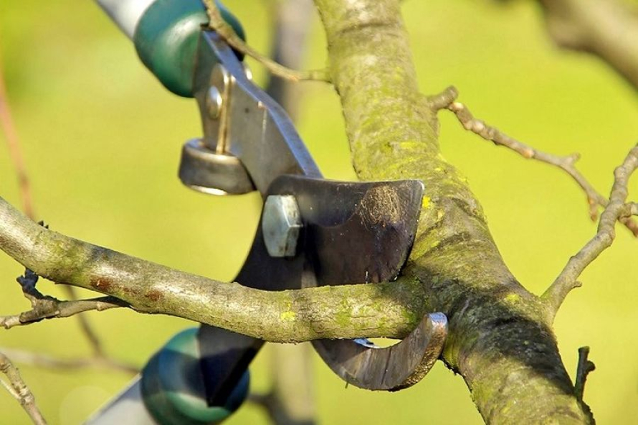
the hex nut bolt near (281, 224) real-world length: 20 millimetres
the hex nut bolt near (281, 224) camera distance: 473 millimetres
